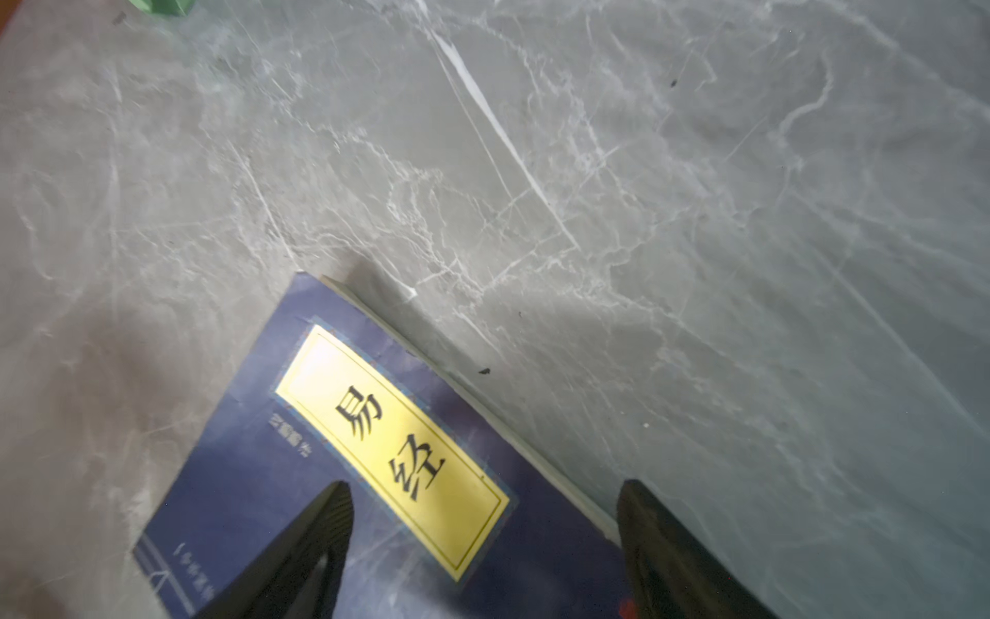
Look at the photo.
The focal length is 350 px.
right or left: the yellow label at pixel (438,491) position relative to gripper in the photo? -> Left.
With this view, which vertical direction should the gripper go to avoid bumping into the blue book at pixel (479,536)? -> Up.
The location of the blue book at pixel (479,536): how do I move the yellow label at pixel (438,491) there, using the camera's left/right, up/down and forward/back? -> 1.4 centimeters right, then 1.0 centimeters down, then 0.6 centimeters back.
